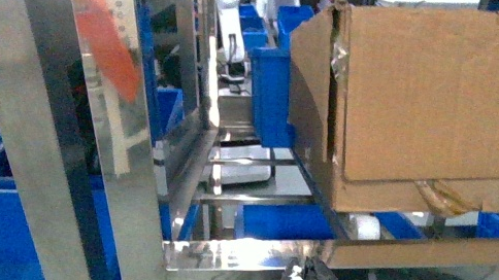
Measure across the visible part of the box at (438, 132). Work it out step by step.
True size: about 18.0 cm
Edges: (436, 212), (442, 10)
Size in the image = sqrt((442 - 436)^2 + (212 - 10)^2) = 202 px
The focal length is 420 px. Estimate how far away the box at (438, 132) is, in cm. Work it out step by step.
Distance = focal length * true size / size in the image = 420 * 18.0 / 202 = 37.4 cm
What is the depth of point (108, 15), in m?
0.243
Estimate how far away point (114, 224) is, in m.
0.306
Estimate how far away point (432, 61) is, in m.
0.357
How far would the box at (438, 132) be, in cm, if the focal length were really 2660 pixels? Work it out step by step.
Distance = focal length * true size / size in the image = 2660 * 18.0 / 202 = 237.0 cm
